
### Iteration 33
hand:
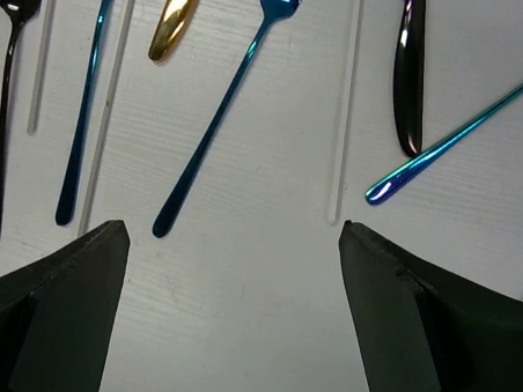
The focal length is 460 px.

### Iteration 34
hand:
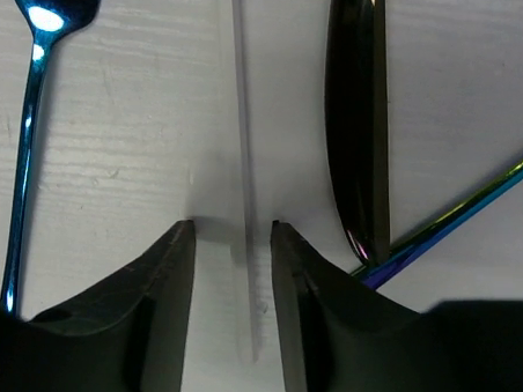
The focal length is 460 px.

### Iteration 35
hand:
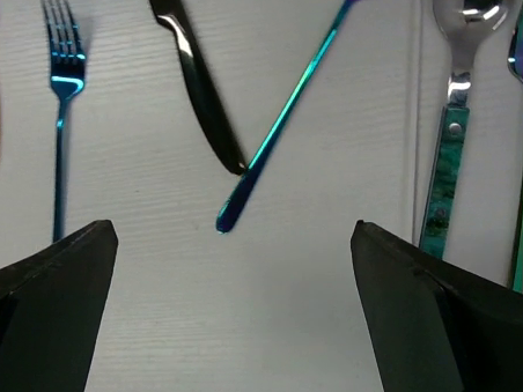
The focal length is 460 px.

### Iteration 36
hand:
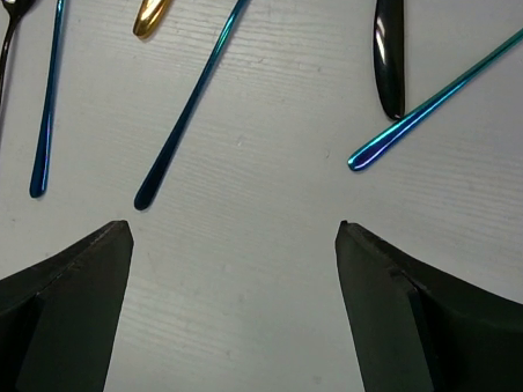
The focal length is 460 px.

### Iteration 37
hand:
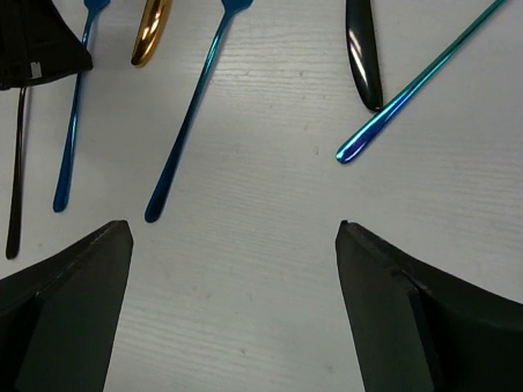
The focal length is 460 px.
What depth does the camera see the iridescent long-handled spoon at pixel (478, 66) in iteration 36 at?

~254 millimetres

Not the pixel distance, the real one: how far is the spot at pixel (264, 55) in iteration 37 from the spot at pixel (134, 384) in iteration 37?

~238 millimetres

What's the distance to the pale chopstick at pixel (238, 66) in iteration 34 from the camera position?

~125 millimetres

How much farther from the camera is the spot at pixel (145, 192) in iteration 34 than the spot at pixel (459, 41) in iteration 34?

~23 millimetres

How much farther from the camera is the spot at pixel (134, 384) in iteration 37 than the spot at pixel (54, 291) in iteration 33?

220 millimetres

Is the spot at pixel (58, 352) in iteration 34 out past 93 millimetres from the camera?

no

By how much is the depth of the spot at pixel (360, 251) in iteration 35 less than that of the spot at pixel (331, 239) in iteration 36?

125 millimetres

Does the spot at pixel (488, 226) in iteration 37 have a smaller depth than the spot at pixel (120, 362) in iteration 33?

yes

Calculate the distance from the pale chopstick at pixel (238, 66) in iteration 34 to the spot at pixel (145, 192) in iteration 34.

~50 millimetres

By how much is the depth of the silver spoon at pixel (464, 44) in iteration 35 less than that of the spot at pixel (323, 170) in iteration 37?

38 millimetres

